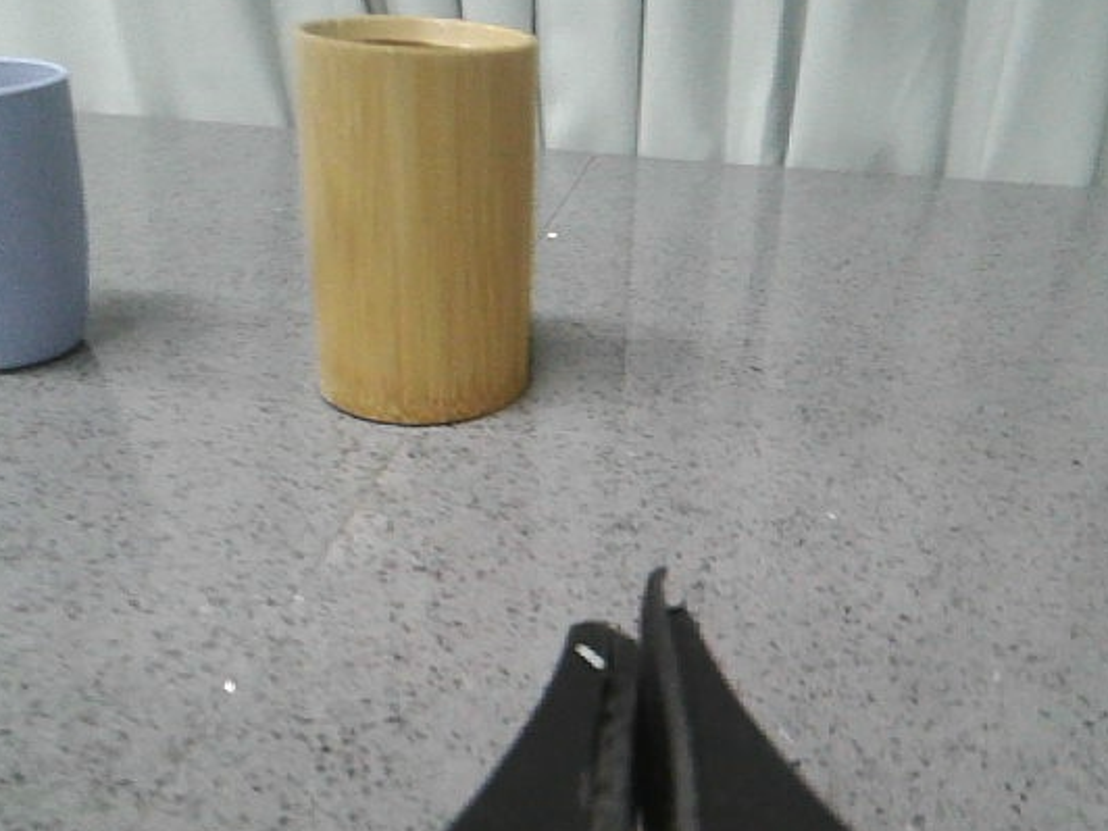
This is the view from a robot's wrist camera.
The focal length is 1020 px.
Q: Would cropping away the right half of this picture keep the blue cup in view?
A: yes
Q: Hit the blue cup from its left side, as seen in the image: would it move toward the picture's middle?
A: yes
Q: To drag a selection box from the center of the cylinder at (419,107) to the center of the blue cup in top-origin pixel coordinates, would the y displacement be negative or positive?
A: positive
